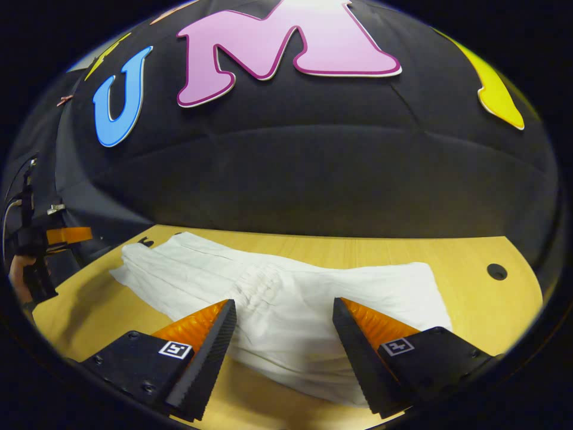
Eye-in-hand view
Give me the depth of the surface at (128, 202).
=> The camera is 510 millimeters from the surface at (128, 202).
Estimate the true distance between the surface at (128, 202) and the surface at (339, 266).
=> 703 millimeters
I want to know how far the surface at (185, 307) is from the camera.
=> Somewhere near 239 millimeters.
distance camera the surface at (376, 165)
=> Close to 259 millimeters.
